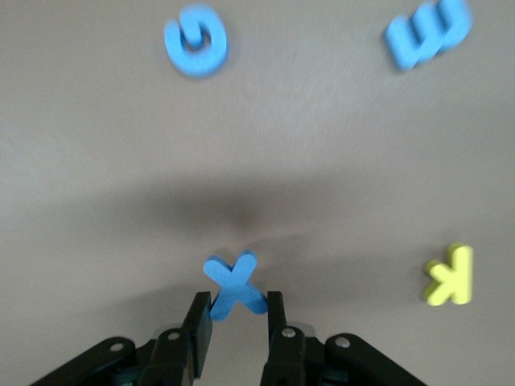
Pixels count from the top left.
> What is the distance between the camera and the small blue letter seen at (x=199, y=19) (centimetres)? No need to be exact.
About 14 cm.
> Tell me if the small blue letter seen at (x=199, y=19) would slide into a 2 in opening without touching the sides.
yes
